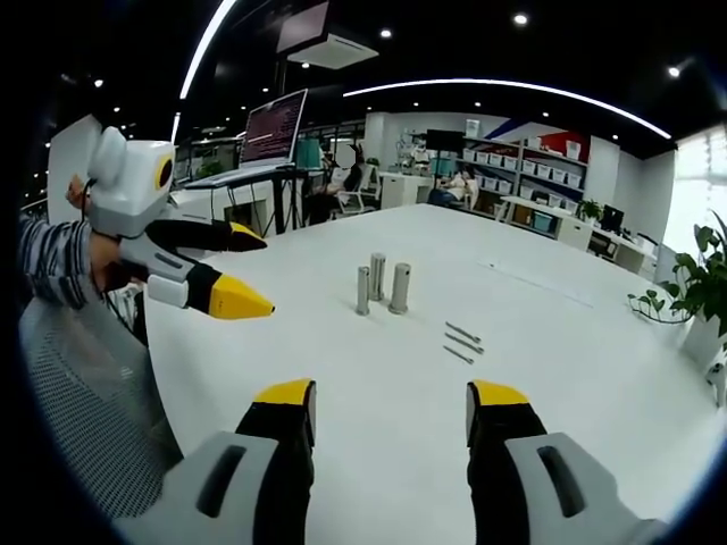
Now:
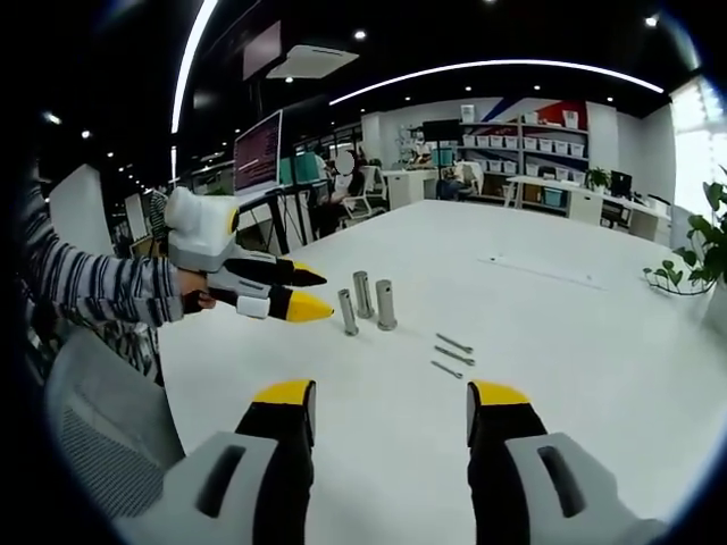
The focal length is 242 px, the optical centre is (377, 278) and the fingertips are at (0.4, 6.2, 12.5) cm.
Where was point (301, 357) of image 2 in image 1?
[308, 334]
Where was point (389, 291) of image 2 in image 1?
[407, 274]
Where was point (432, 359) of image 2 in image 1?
[443, 344]
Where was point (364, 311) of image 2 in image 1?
[374, 294]
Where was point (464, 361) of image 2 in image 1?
[473, 349]
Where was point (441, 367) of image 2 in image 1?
[451, 351]
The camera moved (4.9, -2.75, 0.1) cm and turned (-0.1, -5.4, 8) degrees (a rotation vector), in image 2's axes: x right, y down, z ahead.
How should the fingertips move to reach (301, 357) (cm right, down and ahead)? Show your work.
In image 1: (308, 334)
Lens distortion: too large to triangulate
Depth ≈ 27.5 cm
Right of the camera ≈ -9.3 cm
Down from the camera ≈ 9.7 cm
From the fingertips = (right, down, depth) - fingertips = (-9.3, 9.7, 27.5) - (0.4, 6.2, 12.5) = (-9.7, 3.5, 15.0) cm
Between the fingers? no
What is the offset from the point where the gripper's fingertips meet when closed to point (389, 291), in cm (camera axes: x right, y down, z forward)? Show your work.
In image 1: (407, 274)
Lens distortion: small
Without the rotation = (407, 274) rotated by (0.1, 5.4, -8) degrees = (430, 268)
Shift in x = 430 - 389 = 41 px
Pixels from centre = 430 - 377 = 53 px
Depth = (focal length · move right - pixels from centre · move ahead) / shift = (242 · 4.9 - 53 · 0.1) / 41 = (1185.8 - 5.3) / 41 = 1180.5 / 41 = 28.8 cm
Right of the camera = (x - centre x) · depth / focal length = (389 - 377) · 28.8 / 242 = 1.4 cm
Down from the camera = (y - centre y) · depth / focal length = (291 - 278) · 28.8 / 242 = 1.5 cm
From the fingertips = (right, down, depth) - fingertips = (1.4, 1.5, 28.8) - (0.4, 6.2, 12.5) = (1.0, -4.7, 16.3) cm
Between the fingers? no
